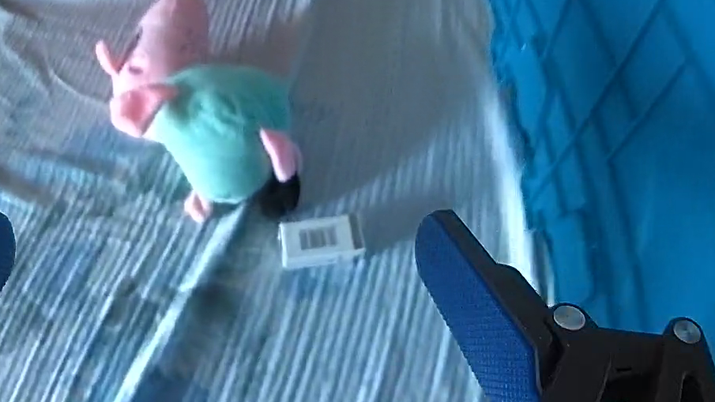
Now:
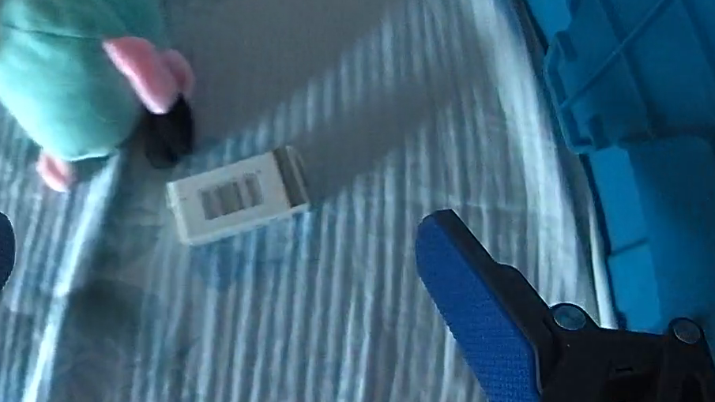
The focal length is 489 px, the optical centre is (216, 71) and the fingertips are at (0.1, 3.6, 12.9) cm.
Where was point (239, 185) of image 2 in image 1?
[324, 231]
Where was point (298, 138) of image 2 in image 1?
[363, 210]
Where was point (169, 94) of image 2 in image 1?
[290, 170]
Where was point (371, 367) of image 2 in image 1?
[386, 367]
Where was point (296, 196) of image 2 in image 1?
[358, 242]
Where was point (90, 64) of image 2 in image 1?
[248, 142]
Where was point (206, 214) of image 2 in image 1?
[301, 246]
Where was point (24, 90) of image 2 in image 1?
[197, 150]
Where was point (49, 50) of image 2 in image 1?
[224, 128]
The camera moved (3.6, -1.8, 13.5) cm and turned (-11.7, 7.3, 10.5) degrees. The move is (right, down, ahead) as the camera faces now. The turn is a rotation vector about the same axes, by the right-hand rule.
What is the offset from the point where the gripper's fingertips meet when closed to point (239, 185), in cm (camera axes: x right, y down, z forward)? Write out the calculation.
In image 1: (324, 231)
Lens distortion: too large to triangulate
Depth ≈ 21.0 cm
Right of the camera = (x − centre x) × depth / focal length = (239 − 216) × 21.0 / 489 = 1.0 cm
Down from the camera = (y − centre y) × depth / focal length = (185 − 71) × 21.0 / 489 = 4.9 cm
From the fingertips = (right, down, depth) − fingertips = (1.0, 4.9, 21.0) − (0.1, 3.6, 12.9) = (0.9, 1.3, 8.1) cm
Would the fingertips close on that exact spot? no
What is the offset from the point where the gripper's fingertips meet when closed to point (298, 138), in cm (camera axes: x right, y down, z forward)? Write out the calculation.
In image 1: (363, 210)
Lens distortion: too large to triangulate
Depth ≈ 24.5 cm
Right of the camera = (x − centre x) × depth / focal length = (298 − 216) × 24.5 / 489 = 4.1 cm
Down from the camera = (y − centre y) × depth / focal length = (138 − 71) × 24.5 / 489 = 3.4 cm
From the fingertips = (right, down, depth) − fingertips = (4.1, 3.4, 24.5) − (0.1, 3.6, 12.9) = (4.0, -0.2, 11.6) cm
Would the fingertips close on that exact spot? no
